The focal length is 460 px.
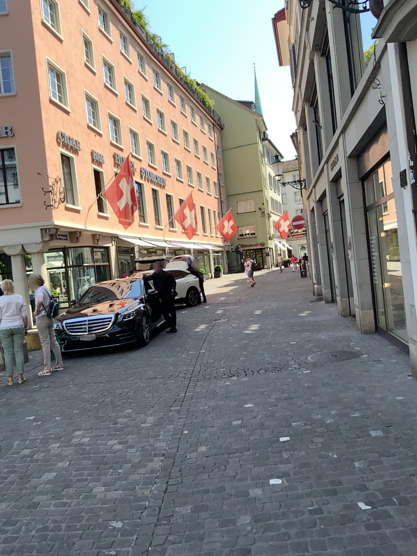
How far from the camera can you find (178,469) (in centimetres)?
346

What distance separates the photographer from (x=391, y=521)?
2.46 m

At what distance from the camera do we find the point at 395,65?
14.3ft

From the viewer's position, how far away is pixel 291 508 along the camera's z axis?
2719mm

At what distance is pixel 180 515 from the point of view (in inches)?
111

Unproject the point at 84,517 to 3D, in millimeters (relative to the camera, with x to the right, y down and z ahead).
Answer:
(-776, 1498, 2895)

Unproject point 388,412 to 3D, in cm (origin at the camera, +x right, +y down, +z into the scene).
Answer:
(159, 121, 412)

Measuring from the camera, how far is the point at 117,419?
4.75m

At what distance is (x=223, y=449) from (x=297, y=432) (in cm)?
66

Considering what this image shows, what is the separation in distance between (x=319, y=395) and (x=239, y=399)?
841 millimetres

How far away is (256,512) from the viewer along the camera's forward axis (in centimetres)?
272

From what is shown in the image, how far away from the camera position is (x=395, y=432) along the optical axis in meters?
3.68

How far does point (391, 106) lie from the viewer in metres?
4.53

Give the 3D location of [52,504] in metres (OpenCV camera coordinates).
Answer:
(-1.05, 1.52, 3.10)
